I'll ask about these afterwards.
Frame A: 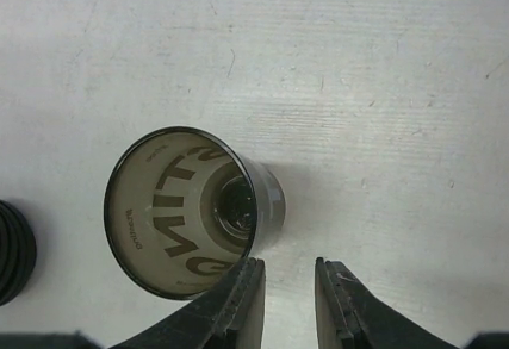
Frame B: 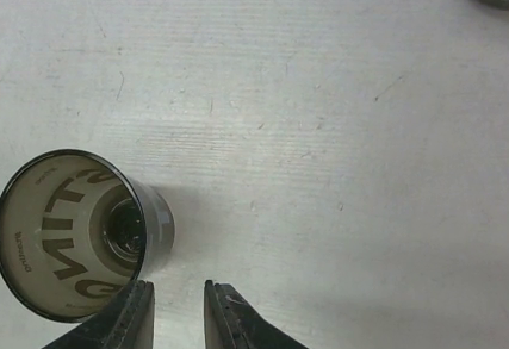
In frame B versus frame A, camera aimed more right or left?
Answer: right
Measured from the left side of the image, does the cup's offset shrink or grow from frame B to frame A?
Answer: grow
